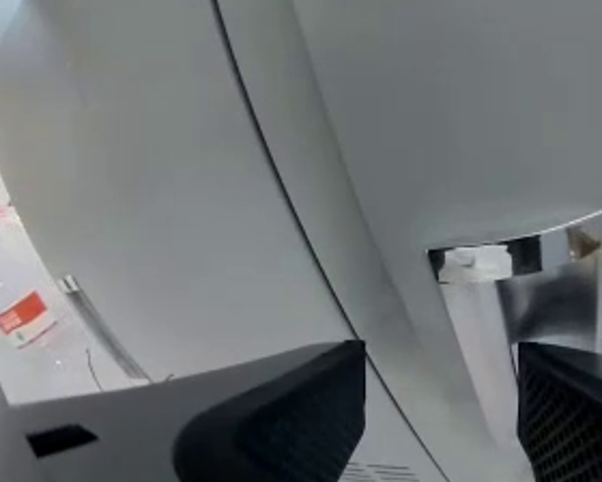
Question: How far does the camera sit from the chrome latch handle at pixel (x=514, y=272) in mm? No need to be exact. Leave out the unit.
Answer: 83

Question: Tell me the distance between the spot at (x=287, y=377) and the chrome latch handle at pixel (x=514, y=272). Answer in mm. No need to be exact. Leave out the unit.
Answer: 69

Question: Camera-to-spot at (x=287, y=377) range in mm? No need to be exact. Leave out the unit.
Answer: 80

